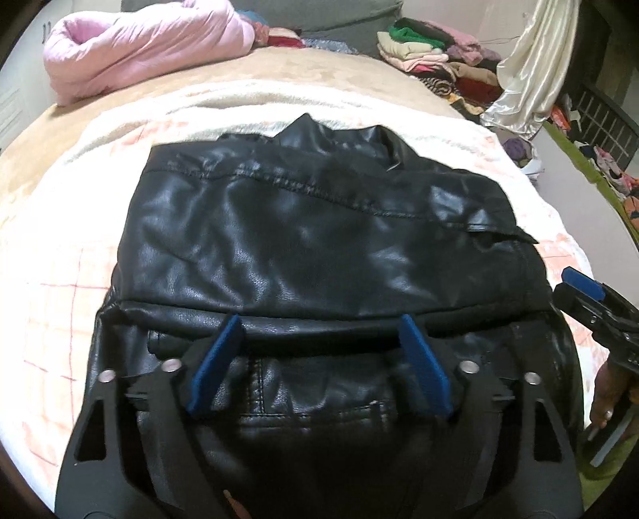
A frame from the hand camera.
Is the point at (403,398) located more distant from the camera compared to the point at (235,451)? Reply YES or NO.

YES.

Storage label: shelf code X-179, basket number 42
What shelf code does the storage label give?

X-179

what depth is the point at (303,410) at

0.113 meters.

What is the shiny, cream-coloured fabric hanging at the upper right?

It looks like a satin curtain.

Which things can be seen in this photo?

A folded leather jacket, a bed, a rolled pink quilt, piles of clothes, a curtain and gripper jaws.

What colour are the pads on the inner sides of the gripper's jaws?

The pads are blue.

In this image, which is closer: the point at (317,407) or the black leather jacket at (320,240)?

The point at (317,407).

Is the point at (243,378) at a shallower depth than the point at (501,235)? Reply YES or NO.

YES.

